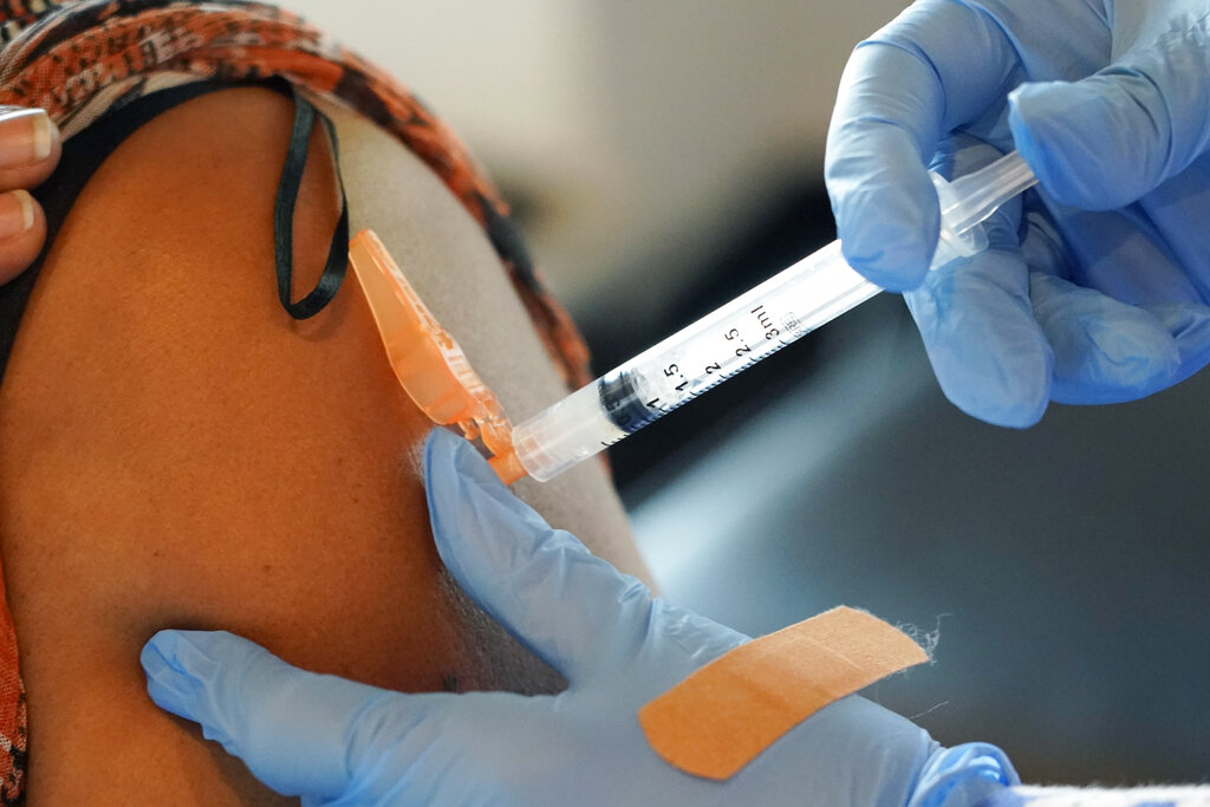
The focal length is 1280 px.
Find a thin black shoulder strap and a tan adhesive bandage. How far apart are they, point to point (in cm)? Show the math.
Thin black shoulder strap: pixel (288, 216), depth ≈ 33.4 cm
Tan adhesive bandage: pixel (769, 689), depth ≈ 29.8 cm
Offset across the image ≈ 16.7 cm
Depth offset = 33.4 - 29.8 = 3.6 cm
Distance = sqrt(offset across the image^2 + depth offset^2) = sqrt(16.7^2 + 3.6^2) = 17.1 cm
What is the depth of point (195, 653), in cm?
28.8
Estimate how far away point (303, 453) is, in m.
0.316
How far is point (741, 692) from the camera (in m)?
0.297
